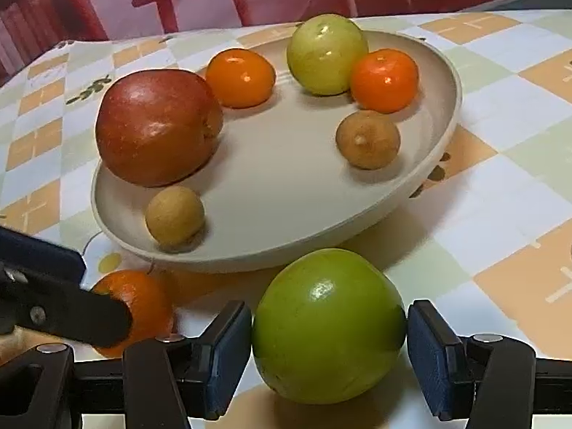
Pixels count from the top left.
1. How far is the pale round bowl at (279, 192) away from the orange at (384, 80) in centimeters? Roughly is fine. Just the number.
8
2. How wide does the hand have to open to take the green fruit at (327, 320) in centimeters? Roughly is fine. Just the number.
4
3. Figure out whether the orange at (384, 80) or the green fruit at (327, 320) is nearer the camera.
green fruit
